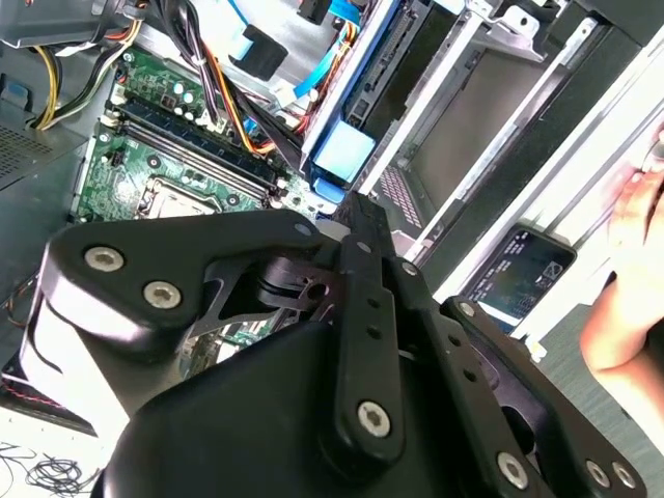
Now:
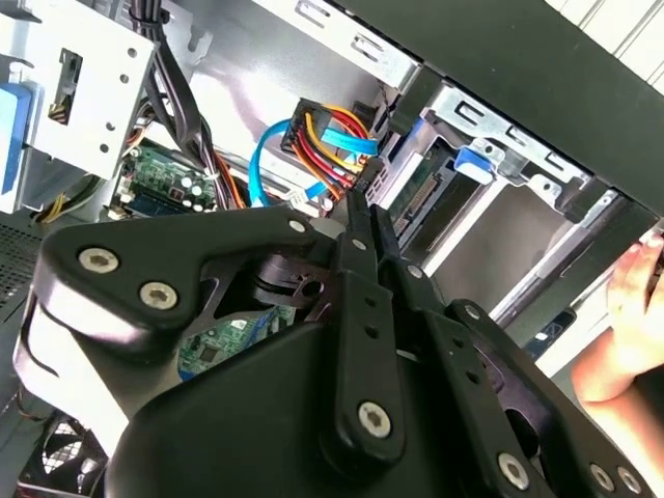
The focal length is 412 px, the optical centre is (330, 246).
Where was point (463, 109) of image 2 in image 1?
out of view
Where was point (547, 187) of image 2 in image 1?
[524, 22]
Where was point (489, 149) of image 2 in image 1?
out of view
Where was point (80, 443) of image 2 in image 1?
hidden
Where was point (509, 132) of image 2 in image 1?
out of view
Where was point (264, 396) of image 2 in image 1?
on the gripper
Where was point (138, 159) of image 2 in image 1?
[131, 64]
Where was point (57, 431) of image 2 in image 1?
hidden
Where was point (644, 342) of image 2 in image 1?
[648, 280]
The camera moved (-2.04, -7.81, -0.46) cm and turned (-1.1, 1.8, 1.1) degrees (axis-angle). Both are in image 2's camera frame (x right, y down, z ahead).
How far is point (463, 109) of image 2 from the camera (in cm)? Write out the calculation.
Same point in image 1: out of view, so can't triangulate
Estimated depth: about 15.7 cm
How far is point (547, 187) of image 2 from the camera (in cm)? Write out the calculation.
Same point in image 1: (524, 22)
Lens distortion: small
With the camera's turn undone = (524, 22) rotated by (1.1, -1.8, -1.1) degrees = (506, 11)
Shift in y = 11 - 187 = -176 px
Pixels from centre = 11 - 246 = -235 px
Depth = (focal length * move down - pixels from centre * move ahead) / shift = (412 * (-7.81) - (-235) * (-0.46)) / (-176) = (-3217.72 - 108.1) / (-176) = -3325.82 / (-176) = 18.9 cm
